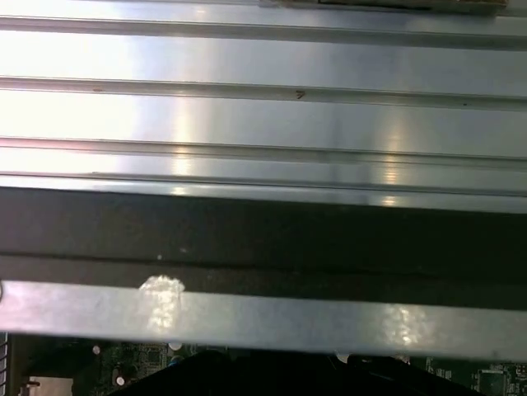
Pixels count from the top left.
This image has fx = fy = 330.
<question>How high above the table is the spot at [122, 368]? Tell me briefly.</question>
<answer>It's 1.3 inches up.</answer>
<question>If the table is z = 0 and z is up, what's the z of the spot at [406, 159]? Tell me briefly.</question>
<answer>It's 0.0 inches up.</answer>
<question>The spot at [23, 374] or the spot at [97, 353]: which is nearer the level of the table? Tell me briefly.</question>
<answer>The spot at [97, 353] is lower.</answer>
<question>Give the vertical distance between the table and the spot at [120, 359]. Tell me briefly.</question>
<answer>Its height is 1.3 inches.</answer>
